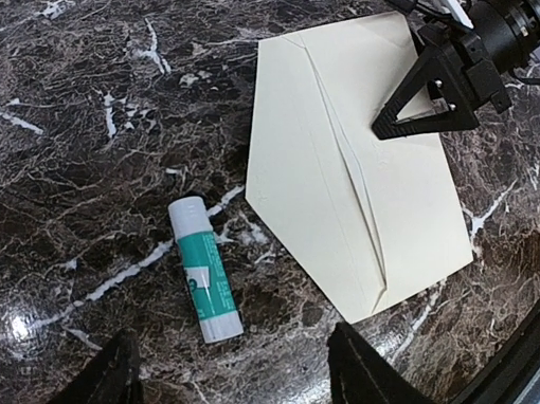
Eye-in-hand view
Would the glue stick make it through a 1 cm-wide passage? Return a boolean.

False

